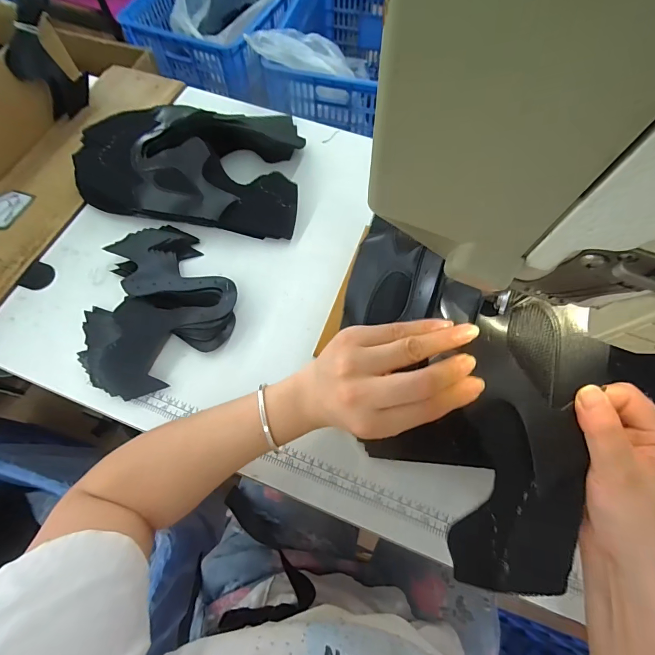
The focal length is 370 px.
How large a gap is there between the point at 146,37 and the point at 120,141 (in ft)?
2.812

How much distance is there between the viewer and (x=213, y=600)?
50.5 centimetres

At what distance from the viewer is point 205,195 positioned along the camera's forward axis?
49.4cm

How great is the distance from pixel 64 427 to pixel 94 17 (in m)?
1.533

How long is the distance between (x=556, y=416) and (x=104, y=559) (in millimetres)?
320

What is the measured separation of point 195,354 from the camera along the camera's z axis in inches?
17.81

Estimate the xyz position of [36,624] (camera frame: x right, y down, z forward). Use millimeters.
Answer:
(-153, 156, 193)

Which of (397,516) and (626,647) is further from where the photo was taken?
(397,516)

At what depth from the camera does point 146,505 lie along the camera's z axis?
12.38 inches

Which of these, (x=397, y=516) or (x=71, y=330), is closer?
(x=397, y=516)

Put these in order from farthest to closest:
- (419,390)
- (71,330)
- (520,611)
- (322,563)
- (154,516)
(520,611), (322,563), (71,330), (154,516), (419,390)

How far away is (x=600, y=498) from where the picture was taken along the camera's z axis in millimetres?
241

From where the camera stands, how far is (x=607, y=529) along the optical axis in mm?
240

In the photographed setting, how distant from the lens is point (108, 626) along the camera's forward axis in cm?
21.4

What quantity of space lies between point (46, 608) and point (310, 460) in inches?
9.75

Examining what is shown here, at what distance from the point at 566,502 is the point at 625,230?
21.6 cm

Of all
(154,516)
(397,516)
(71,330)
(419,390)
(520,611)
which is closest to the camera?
(419,390)

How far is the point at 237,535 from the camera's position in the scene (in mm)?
550

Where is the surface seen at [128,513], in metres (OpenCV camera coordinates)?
(-0.169, 0.158, 0.313)

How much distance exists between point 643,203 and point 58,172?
27.35 inches

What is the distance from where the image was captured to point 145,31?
3.557 feet

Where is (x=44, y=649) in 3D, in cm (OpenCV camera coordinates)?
(-14.1, 16.0, 18.3)

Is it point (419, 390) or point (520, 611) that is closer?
point (419, 390)
